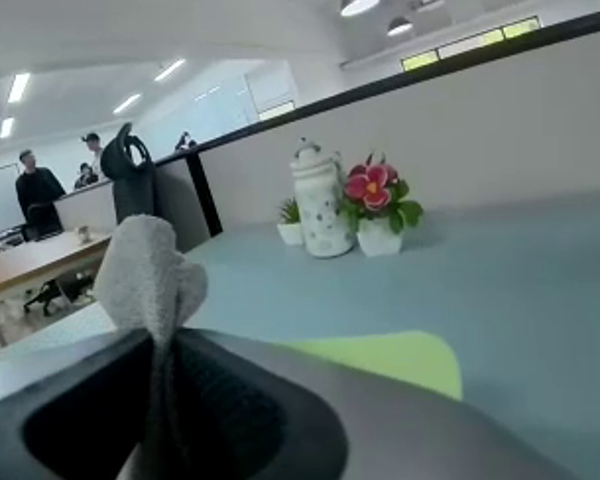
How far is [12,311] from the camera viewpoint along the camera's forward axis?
6.856 feet

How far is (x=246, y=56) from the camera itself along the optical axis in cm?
373.0

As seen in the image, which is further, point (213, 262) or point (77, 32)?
point (77, 32)

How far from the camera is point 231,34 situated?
325.7 centimetres

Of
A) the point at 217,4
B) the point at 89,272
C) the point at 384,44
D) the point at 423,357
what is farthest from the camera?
the point at 384,44

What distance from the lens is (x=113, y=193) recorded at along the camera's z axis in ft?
3.366

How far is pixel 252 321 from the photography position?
15.43 inches

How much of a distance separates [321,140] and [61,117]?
513.2 cm

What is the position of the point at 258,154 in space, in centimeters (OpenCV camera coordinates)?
(-9.2, -20.5, 70.5)

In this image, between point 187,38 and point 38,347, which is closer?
point 38,347

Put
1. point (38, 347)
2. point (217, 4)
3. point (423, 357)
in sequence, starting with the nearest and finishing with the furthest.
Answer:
point (423, 357), point (38, 347), point (217, 4)

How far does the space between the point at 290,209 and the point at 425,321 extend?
329 millimetres

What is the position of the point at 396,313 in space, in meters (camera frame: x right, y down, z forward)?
(0.108, 0.081, 0.352)

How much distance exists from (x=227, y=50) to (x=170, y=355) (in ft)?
13.317

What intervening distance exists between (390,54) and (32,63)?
20.481ft

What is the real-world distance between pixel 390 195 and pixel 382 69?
6.506 m

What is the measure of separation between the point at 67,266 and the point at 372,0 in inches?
160.66

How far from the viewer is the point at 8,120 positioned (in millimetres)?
2802

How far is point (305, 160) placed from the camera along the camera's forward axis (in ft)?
1.545

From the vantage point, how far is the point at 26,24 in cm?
120.5

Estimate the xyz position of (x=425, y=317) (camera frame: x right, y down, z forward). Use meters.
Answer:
(0.135, 0.082, 0.334)

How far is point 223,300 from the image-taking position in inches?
17.94

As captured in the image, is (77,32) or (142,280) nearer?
(142,280)
